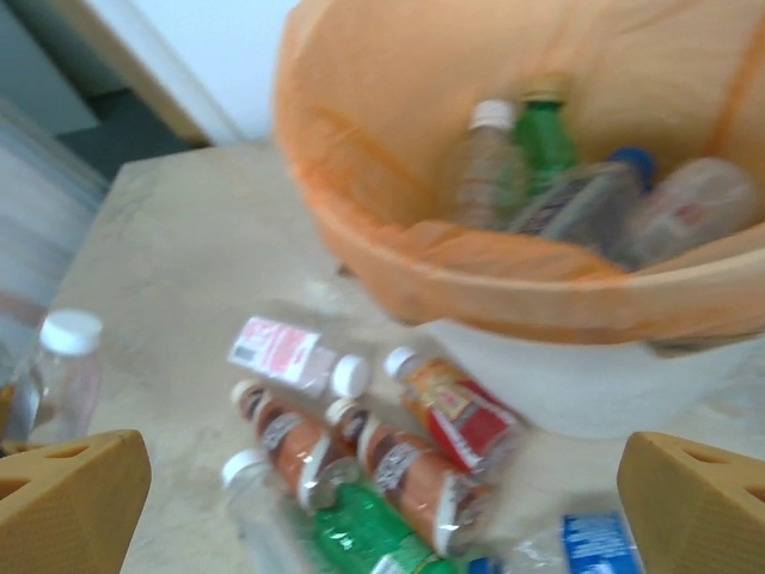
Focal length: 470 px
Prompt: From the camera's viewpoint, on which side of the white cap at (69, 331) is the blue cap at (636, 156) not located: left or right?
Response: left

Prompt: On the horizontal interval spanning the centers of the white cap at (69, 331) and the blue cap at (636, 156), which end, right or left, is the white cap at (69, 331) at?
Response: left

